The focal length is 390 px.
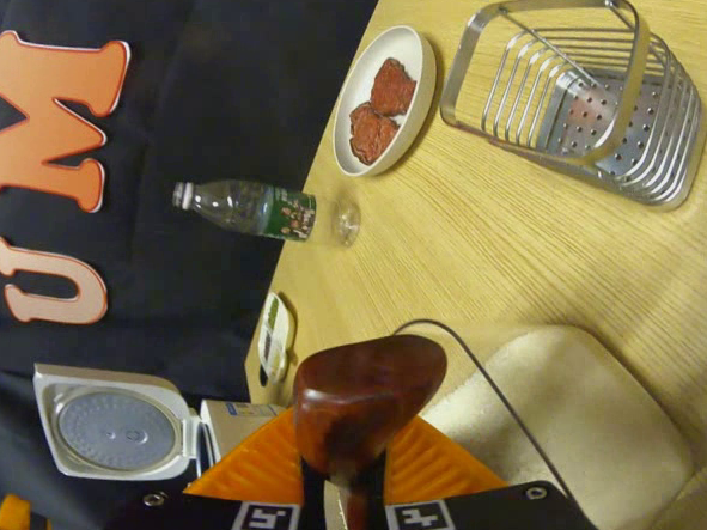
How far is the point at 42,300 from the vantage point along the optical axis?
0.769 metres

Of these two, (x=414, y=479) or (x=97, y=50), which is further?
(x=97, y=50)

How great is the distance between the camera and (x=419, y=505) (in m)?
0.067

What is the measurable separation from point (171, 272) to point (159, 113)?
433 millimetres

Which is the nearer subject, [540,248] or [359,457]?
[359,457]

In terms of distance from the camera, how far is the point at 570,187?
8.78 inches

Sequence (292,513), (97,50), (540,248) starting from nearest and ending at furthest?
(292,513), (540,248), (97,50)

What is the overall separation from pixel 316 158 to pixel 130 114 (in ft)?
1.225

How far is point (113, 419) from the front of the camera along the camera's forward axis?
0.456m

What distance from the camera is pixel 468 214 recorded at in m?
0.316

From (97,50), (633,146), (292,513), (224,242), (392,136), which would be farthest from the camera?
(224,242)

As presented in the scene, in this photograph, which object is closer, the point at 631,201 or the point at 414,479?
the point at 414,479

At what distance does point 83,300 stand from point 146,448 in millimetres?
543

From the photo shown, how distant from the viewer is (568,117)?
0.705 feet

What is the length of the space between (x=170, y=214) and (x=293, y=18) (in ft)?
1.707

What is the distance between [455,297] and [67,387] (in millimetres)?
521

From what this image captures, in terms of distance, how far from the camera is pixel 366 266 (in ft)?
1.523

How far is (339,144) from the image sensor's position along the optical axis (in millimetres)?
511

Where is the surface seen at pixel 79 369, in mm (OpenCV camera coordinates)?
(-379, 178, 419)

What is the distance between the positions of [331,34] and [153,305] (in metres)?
0.841

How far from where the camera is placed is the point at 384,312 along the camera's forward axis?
41.9 centimetres

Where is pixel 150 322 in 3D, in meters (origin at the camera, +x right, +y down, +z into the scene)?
(-0.567, 0.196, 0.962)

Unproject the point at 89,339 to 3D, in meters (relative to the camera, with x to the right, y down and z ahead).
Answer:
(-0.763, 0.267, 0.908)
